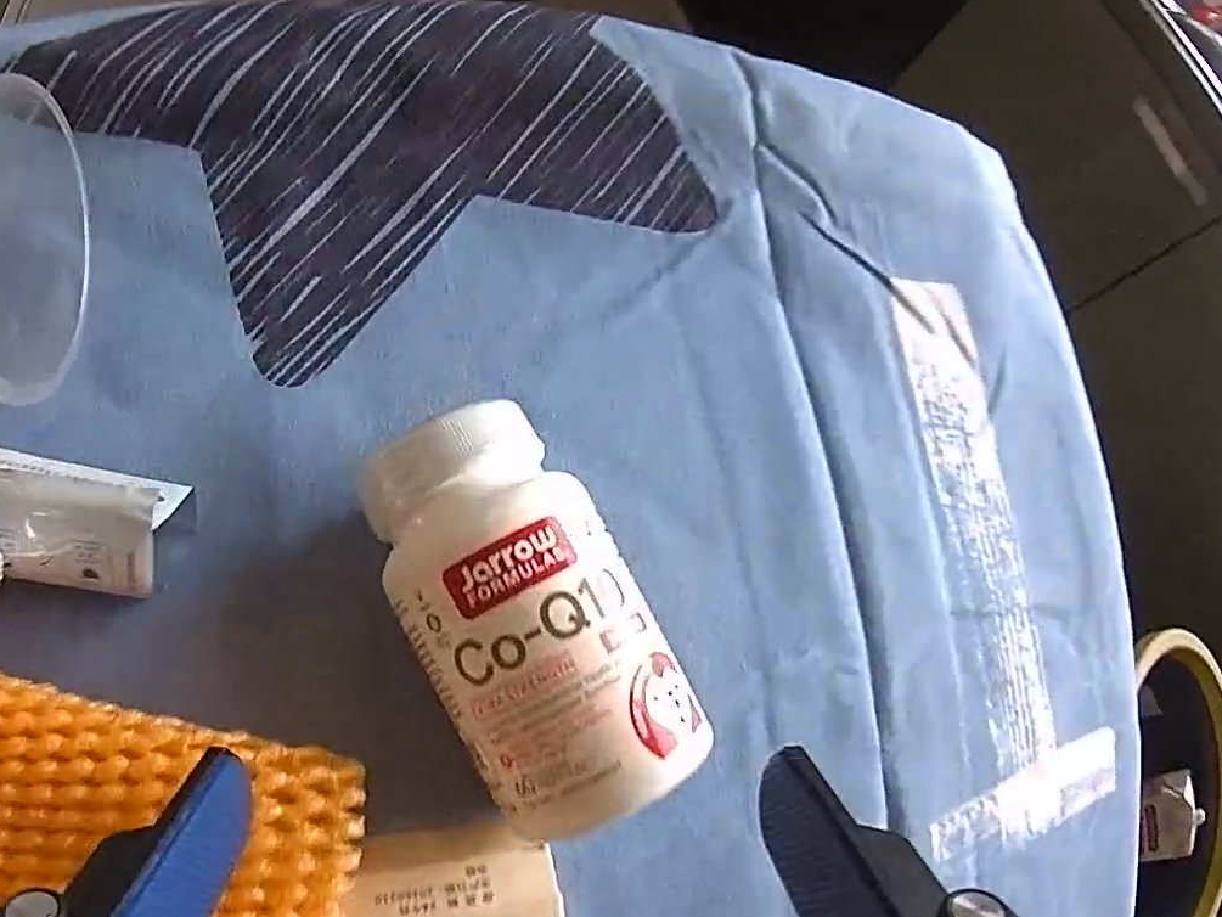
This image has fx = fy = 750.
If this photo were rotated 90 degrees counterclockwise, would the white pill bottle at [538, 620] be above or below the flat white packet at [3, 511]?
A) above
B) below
A
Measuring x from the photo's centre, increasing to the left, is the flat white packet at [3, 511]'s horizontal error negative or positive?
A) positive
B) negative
A
